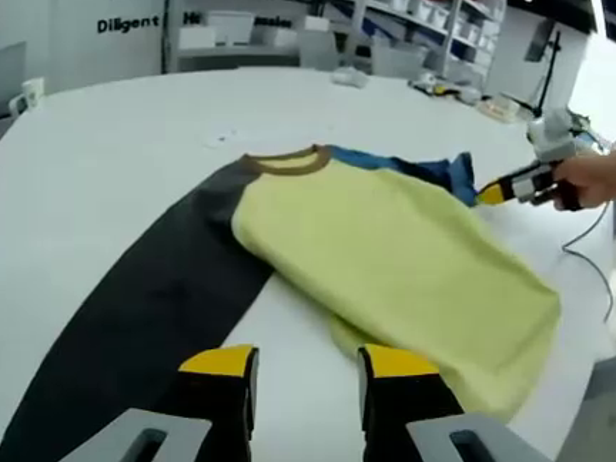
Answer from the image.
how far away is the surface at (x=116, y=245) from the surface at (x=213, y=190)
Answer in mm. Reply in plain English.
As the crow flies, the surface at (x=213, y=190) to the surface at (x=116, y=245) is 125 mm.
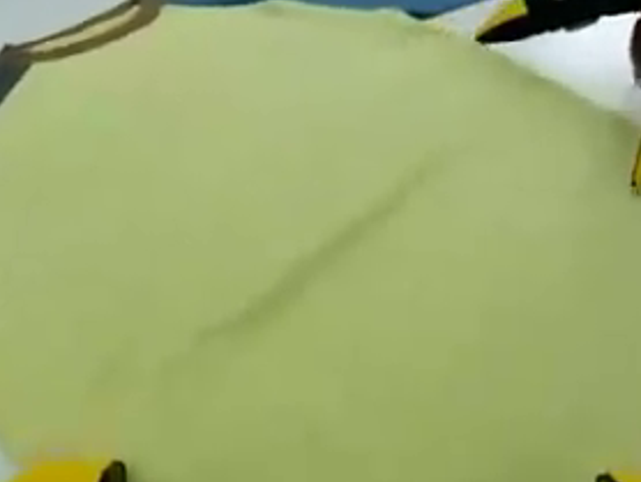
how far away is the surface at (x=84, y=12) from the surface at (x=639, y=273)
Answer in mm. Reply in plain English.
As the crow flies, the surface at (x=639, y=273) to the surface at (x=84, y=12) is 432 mm.
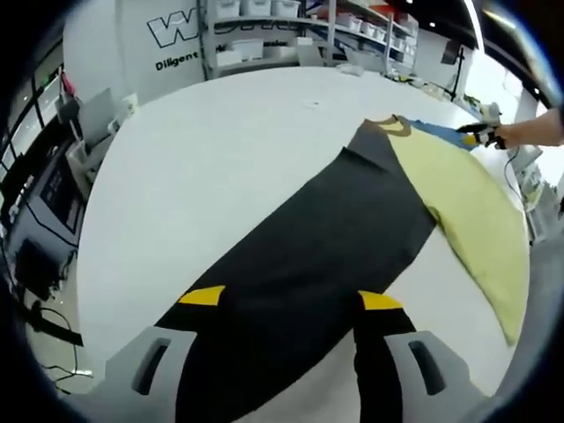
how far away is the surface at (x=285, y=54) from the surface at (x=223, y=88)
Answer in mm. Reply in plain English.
As the crow flies, the surface at (x=223, y=88) to the surface at (x=285, y=54) is 1803 mm.
